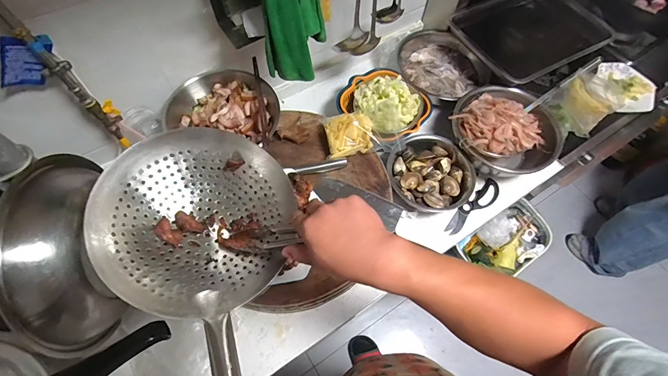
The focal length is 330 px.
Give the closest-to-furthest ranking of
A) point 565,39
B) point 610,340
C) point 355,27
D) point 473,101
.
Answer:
point 610,340, point 355,27, point 473,101, point 565,39

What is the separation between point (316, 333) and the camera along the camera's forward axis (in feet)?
2.272

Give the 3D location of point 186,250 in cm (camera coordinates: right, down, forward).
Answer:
(-23.3, 9.8, 52.7)

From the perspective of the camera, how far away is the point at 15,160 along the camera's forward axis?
0.534 m

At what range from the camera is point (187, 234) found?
0.531m

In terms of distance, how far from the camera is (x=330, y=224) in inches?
15.01

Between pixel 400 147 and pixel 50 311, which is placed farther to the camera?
pixel 400 147

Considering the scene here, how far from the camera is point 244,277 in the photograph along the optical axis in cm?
50.2

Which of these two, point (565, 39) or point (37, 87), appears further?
point (565, 39)

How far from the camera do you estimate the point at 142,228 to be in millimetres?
503

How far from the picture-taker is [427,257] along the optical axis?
0.366 m

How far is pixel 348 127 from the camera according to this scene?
29.31 inches

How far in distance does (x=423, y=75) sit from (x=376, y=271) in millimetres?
748

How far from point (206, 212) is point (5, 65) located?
0.368 meters

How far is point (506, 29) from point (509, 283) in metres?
0.871

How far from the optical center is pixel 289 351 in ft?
2.205

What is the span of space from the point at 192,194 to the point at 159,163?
0.069m

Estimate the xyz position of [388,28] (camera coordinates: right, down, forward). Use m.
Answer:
(0.170, -0.494, 1.038)

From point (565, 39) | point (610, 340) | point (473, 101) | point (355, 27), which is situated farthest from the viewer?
point (565, 39)

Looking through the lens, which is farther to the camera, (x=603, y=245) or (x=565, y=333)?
(x=603, y=245)

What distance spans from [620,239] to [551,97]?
3.203ft

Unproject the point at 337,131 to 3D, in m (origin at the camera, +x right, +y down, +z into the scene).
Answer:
(0.008, -0.127, 0.751)

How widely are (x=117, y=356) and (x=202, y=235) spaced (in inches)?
7.55
